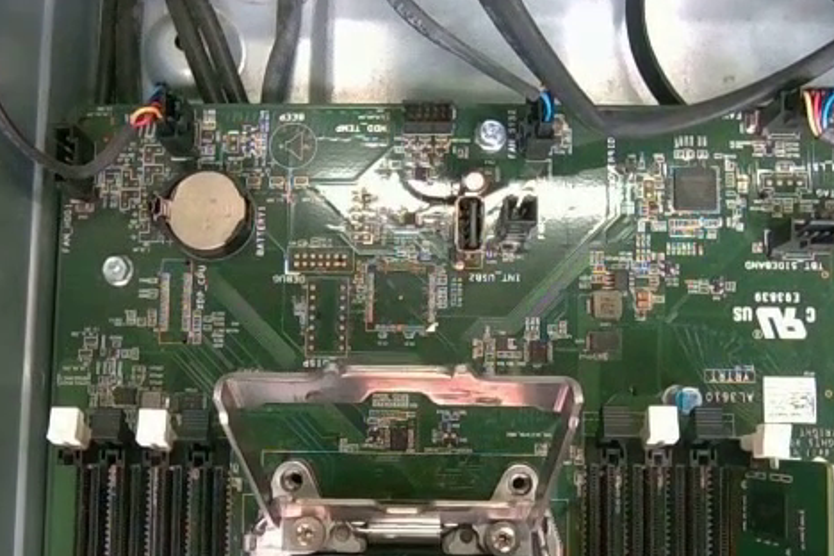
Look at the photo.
A gripper closing on the chip at (695, 182) needs an opening of about 0.011 m.
The distance between the lens and the green circuit board is 0.176 m.
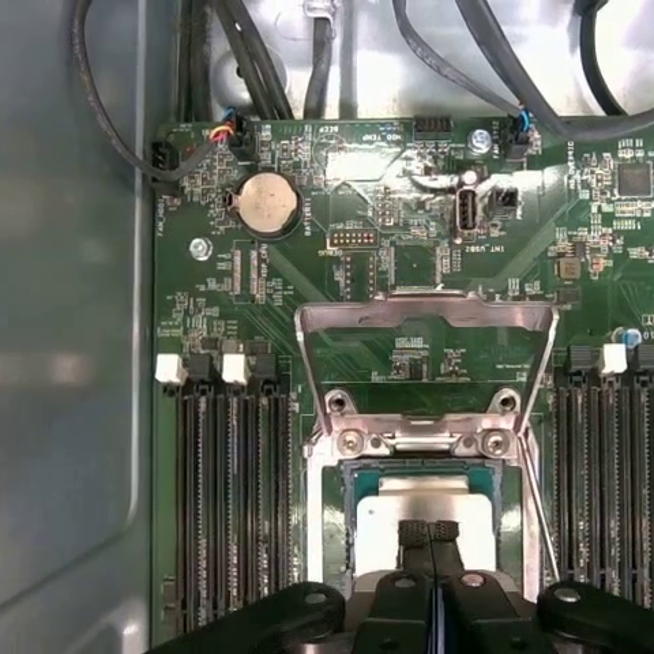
The distance between the lens and the chip at (635, 176) is 0.180 m.
